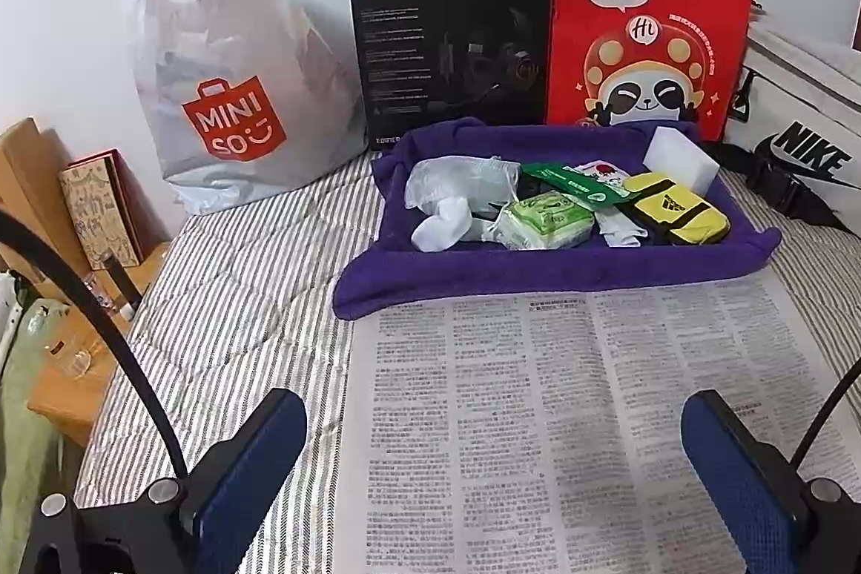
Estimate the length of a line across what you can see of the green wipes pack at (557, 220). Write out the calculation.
Real size ~ 9.0 cm
Opposite edges: (493, 222), (594, 219)
Size in the image = sqrt((594 - 493)**2 + (222 - 219)**2) = 101 px
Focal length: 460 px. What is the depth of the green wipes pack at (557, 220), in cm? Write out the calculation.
Distance = focal length * real size / size in the image = 460 * 9.0 / 101 = 41.0 cm
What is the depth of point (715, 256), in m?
0.360
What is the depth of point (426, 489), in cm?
25.4
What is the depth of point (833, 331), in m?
0.332
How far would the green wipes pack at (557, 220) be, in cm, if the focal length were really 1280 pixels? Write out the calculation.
Distance = focal length * real size / size in the image = 1280 * 9.0 / 101 = 114.1 cm
